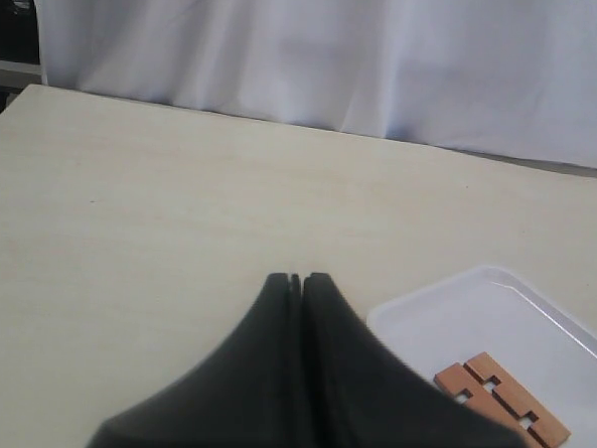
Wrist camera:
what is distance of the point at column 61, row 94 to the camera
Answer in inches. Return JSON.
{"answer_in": 24.7}
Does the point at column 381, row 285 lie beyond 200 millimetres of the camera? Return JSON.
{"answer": true}
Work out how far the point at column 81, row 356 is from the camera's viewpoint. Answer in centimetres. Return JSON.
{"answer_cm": 32.5}
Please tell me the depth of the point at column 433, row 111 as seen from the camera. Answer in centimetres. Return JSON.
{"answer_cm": 67.6}
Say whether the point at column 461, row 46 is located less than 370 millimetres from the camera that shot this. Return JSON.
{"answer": false}
